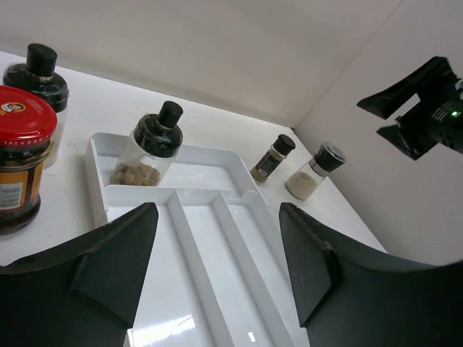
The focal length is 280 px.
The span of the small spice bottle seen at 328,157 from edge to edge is 51 millimeters.
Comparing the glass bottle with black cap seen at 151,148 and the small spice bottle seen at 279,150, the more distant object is the small spice bottle.
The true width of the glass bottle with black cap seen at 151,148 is 62 millimeters.
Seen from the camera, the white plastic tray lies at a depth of 374 millimeters.
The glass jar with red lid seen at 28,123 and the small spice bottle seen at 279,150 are 425 millimeters apart.
